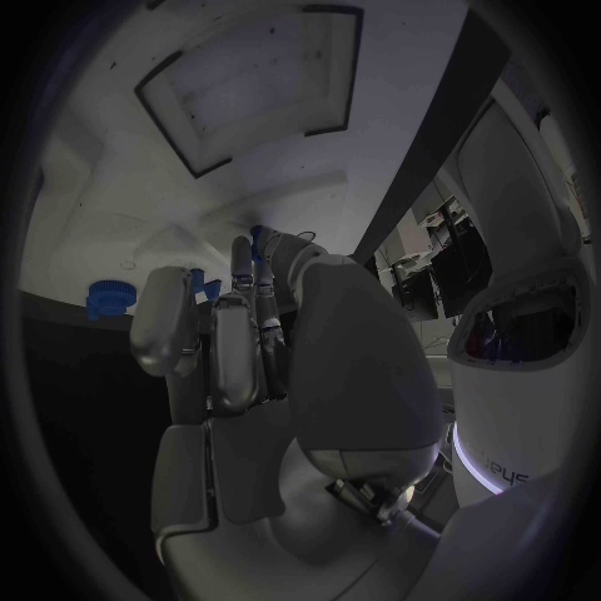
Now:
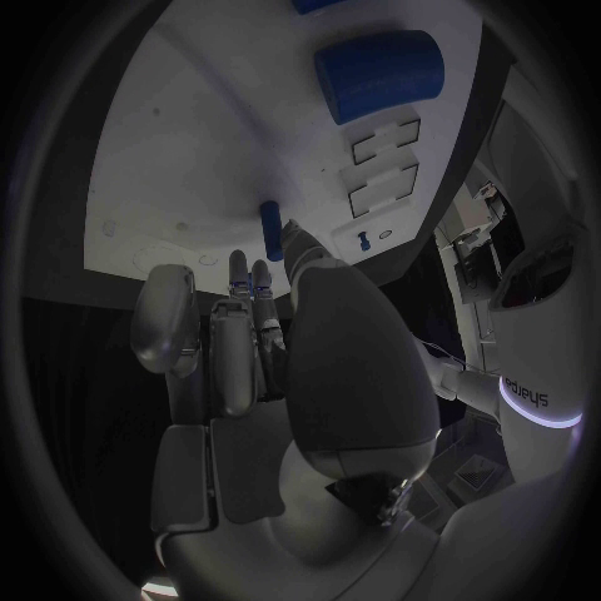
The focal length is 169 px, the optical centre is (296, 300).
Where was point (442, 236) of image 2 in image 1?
[382, 258]
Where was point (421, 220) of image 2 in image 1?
[364, 227]
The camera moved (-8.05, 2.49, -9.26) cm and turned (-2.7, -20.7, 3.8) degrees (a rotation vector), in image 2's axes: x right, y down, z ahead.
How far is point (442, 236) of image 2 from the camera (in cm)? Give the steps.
In image 1: (382, 258)
Lens distortion: too large to triangulate
Depth ≈ 119.1 cm
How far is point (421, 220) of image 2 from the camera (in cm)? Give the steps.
In image 1: (364, 227)
Lens distortion: too large to triangulate
Depth ≈ 24.3 cm
